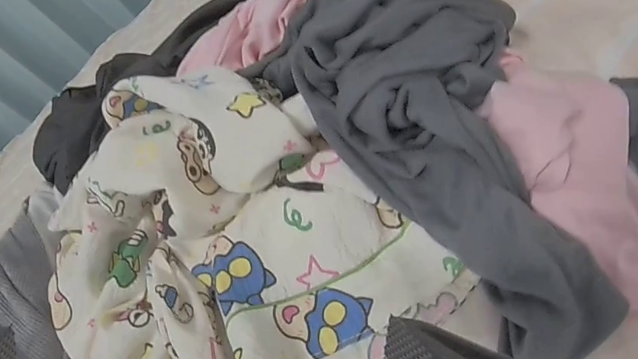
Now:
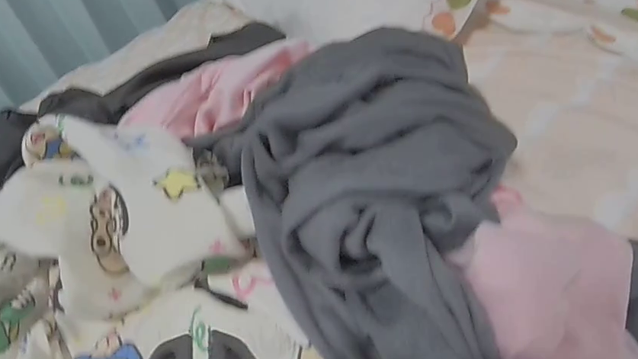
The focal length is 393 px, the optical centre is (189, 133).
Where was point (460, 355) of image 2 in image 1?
[493, 182]
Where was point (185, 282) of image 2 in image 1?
[269, 184]
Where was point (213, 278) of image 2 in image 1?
[290, 174]
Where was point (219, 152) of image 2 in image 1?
[268, 76]
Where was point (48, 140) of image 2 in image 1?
[124, 101]
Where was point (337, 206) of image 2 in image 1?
[377, 91]
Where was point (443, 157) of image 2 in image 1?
[453, 37]
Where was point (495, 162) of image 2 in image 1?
[497, 34]
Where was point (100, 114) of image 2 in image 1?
[158, 69]
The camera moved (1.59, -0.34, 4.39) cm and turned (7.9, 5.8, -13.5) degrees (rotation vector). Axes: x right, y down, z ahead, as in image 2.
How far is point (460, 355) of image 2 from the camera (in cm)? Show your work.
Match in image 1: (493, 182)
Lens distortion: too large to triangulate
Depth by eye: about 9.8 cm
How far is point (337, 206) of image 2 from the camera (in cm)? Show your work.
Match in image 1: (377, 91)
Lens distortion: too large to triangulate
Depth by eye: about 13.7 cm
